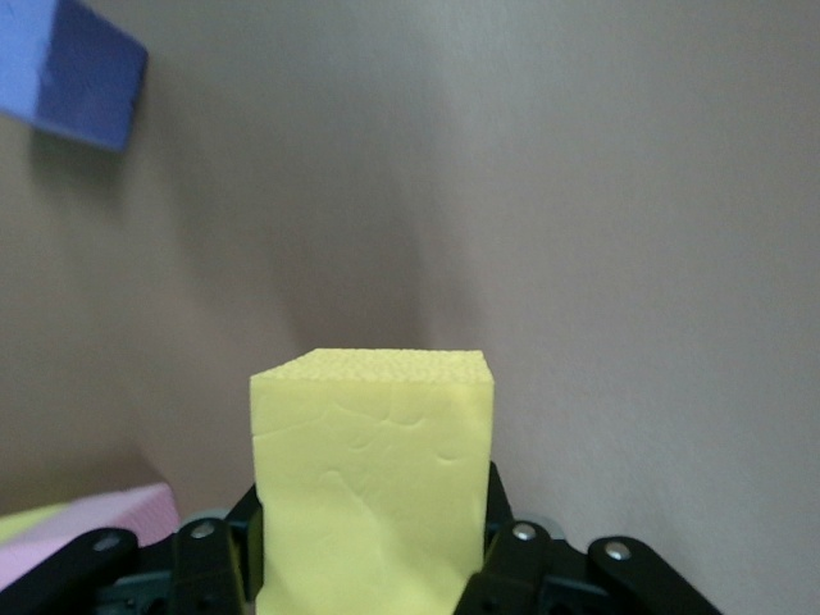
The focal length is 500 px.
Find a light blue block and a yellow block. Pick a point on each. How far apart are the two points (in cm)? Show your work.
Light blue block: at (72, 69), depth ~ 22.8 cm
Yellow block: at (372, 438), depth ~ 12.0 cm
Offset across the image ~ 20.6 cm
Depth offset = 22.8 - 12.0 = 10.8 cm
Total distance = sqrt(offset across the image**2 + depth offset**2) = sqrt(20.6**2 + 10.8**2) = 23.3 cm
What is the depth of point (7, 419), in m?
0.293
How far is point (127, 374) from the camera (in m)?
0.282
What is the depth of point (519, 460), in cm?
25.6
